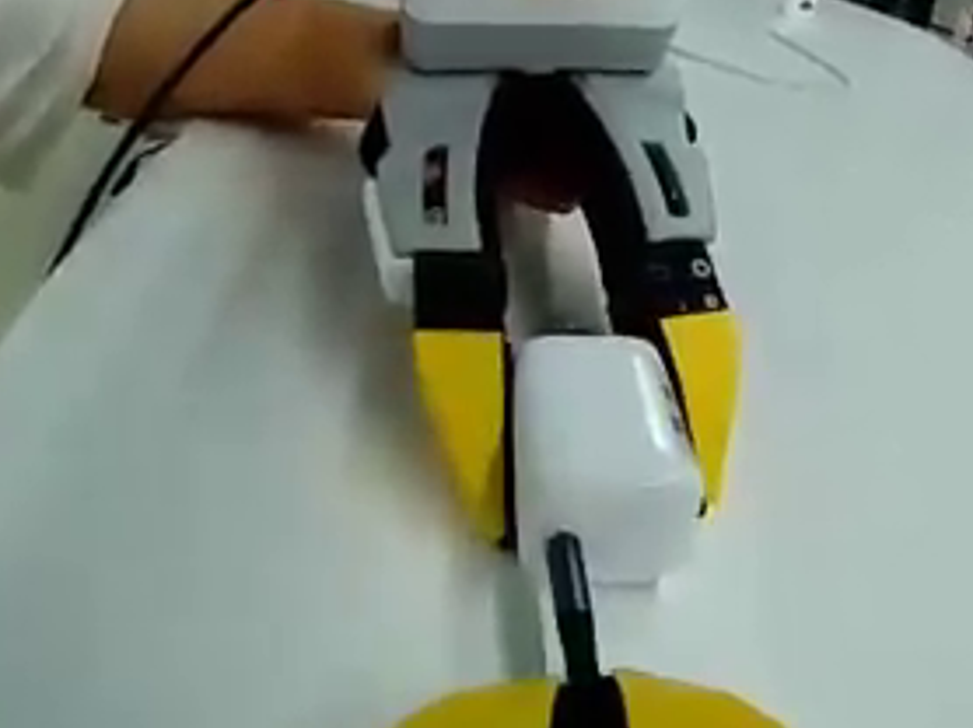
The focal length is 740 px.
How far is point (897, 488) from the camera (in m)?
0.21
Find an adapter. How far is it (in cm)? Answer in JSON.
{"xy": [600, 470], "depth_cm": 14.4}
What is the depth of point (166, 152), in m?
0.29
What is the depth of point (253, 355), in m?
0.20
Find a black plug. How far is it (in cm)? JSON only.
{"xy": [565, 603], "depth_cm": 13.6}
